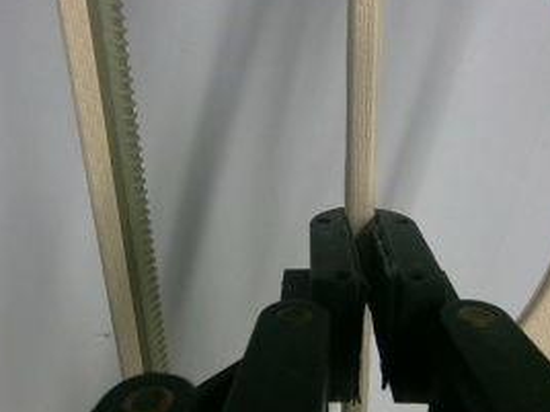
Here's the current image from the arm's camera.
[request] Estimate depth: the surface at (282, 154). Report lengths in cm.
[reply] Roughly 20.0 cm.
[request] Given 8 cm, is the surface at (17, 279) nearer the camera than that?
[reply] No.
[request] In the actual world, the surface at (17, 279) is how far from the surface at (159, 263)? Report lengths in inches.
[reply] Roughly 1.9 in.
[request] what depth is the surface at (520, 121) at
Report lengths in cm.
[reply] Roughly 25.9 cm.
